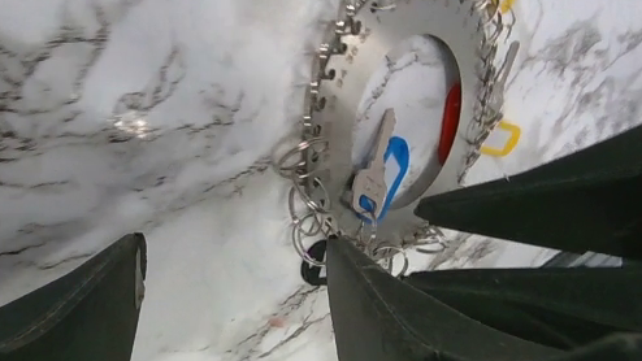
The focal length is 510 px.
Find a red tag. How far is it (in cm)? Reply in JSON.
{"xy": [450, 121], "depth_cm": 27.8}
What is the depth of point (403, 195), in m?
0.275
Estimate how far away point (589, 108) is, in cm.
43.2
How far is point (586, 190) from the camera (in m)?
0.158
